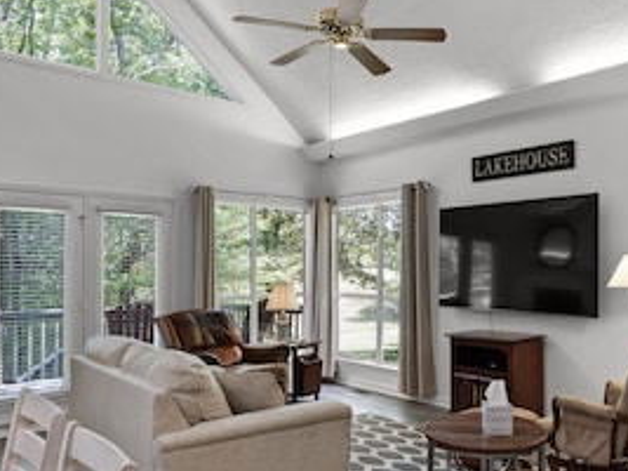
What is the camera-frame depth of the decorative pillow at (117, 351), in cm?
346.6
